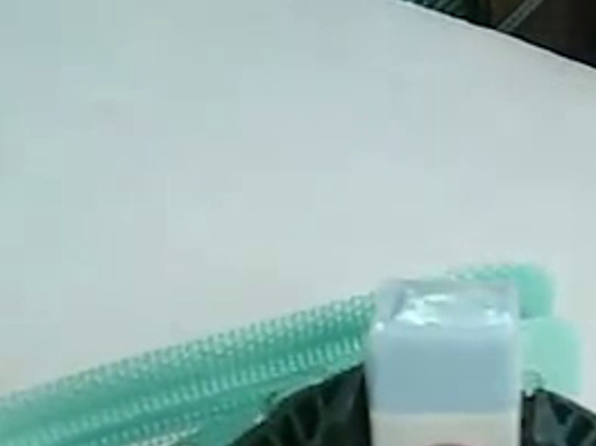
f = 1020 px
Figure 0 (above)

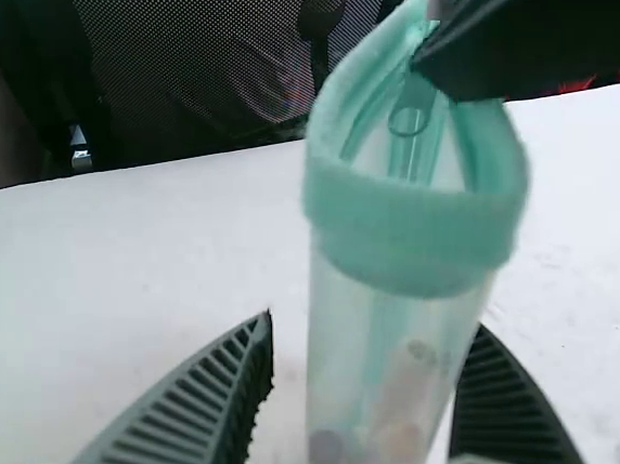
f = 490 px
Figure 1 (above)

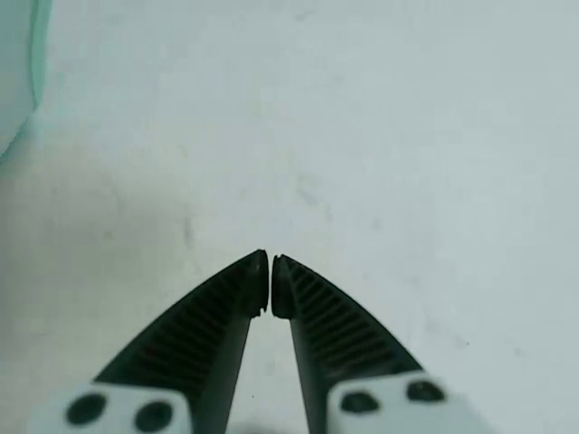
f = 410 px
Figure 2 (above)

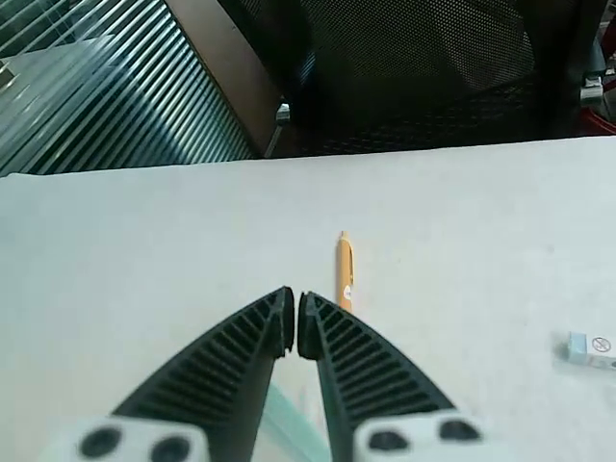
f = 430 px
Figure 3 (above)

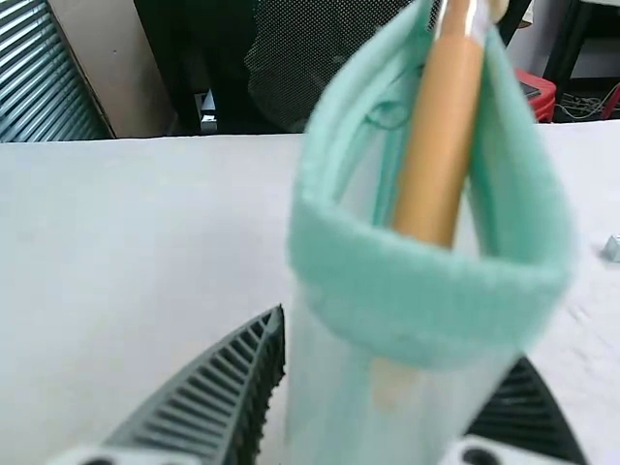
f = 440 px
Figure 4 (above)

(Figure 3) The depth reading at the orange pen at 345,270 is 380 mm.
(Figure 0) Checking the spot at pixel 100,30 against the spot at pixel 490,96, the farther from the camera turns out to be the spot at pixel 100,30.
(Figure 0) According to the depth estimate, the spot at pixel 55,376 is 426 mm from the camera.
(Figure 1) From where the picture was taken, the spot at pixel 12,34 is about 1118 mm away.
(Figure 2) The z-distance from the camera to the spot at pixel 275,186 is 235 mm.
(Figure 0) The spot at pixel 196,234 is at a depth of 471 mm.
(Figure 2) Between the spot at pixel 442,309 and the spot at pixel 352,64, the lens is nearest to the spot at pixel 442,309.
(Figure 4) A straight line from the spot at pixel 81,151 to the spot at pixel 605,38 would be 1738 mm long.
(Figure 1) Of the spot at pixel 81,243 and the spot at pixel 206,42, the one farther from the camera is the spot at pixel 206,42.
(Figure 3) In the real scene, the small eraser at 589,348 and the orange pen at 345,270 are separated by 186 mm, point to point.
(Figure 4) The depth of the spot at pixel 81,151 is 475 mm.
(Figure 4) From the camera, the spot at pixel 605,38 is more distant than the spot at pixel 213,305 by 1198 mm.
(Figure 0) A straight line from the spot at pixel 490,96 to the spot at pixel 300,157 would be 101 mm long.
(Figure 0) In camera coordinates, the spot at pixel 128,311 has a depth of 445 mm.
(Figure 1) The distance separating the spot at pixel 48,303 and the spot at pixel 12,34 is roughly 1054 mm.
